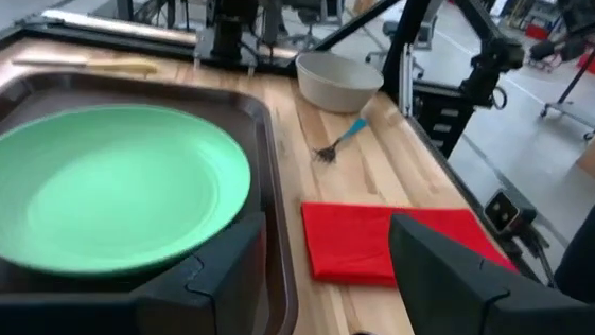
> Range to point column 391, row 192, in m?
0.486 m
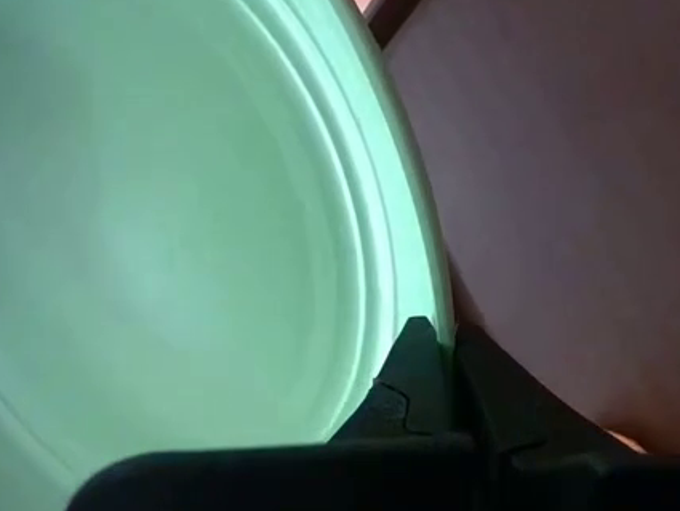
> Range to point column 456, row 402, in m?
0.086 m
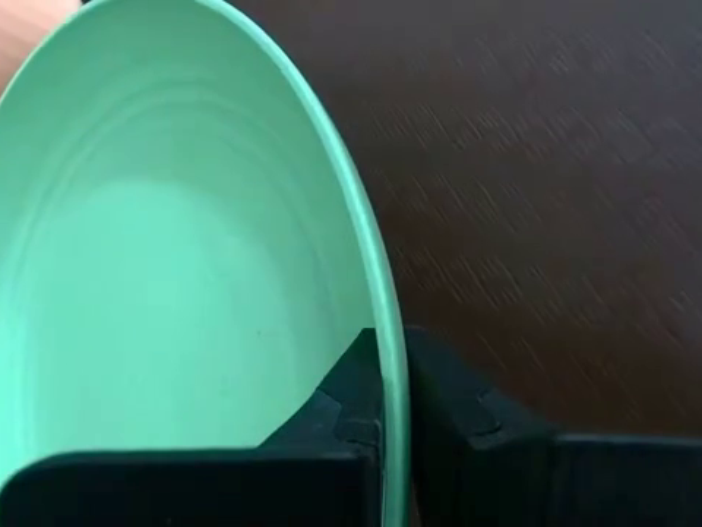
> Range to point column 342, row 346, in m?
0.122 m
